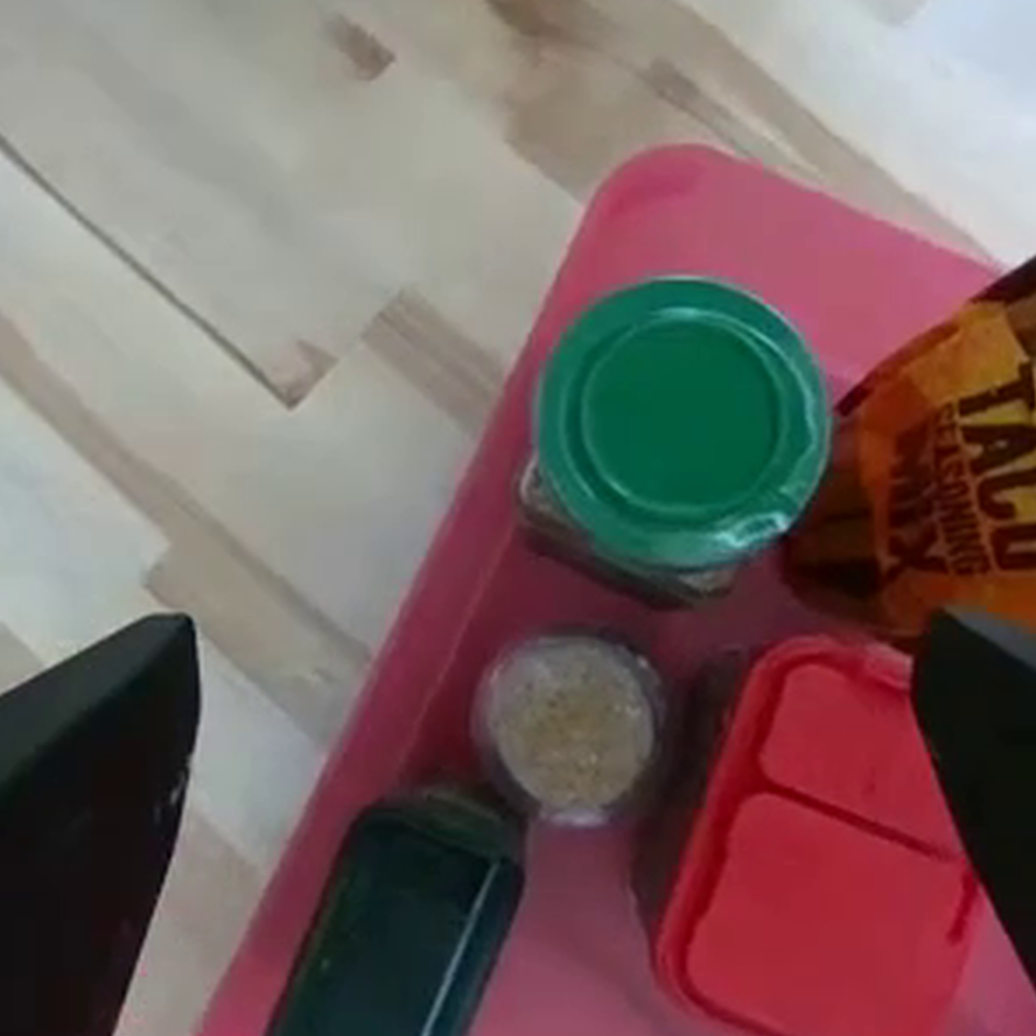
Someone named the side of the taco packet seen at 1027,453 that the green-lidded jar is on and got it wrong. Which side did they name, right or left? -> Right
Sweeping a vertical line from the image's left edge toward its right, would it reach the taco packet seen at 1027,453 before the green-lidded jar? -> No
